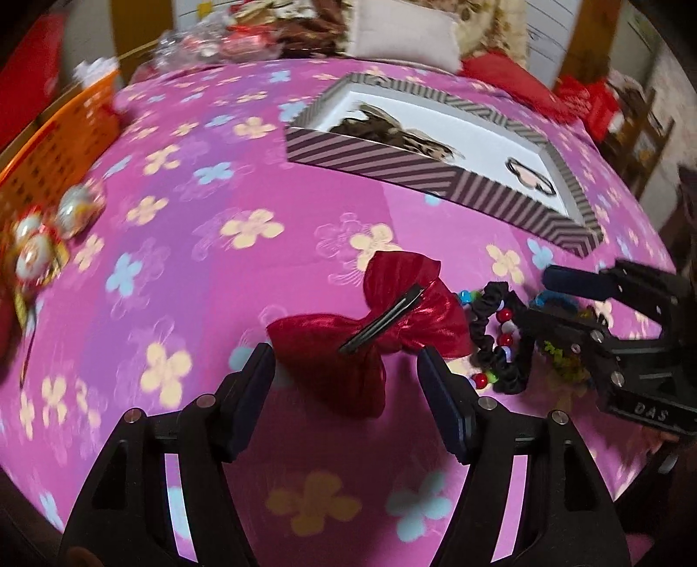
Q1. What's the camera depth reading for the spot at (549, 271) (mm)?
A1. 144

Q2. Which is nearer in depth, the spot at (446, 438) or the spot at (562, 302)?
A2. spot at (446, 438)

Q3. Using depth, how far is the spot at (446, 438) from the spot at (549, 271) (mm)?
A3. 140

